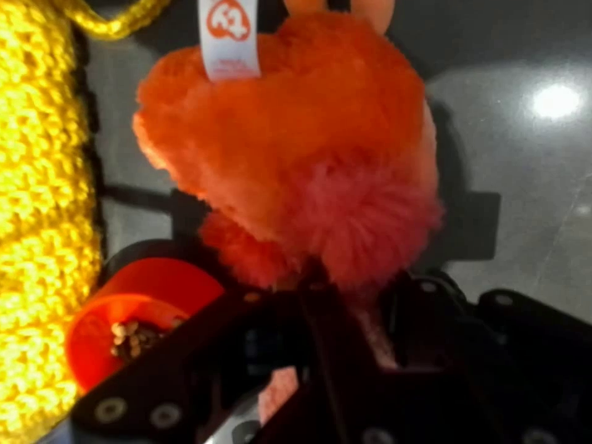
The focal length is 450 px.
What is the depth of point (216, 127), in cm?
12.8
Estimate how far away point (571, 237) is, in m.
0.198
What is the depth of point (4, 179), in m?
0.160
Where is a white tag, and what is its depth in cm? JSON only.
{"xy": [230, 53], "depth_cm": 12.3}
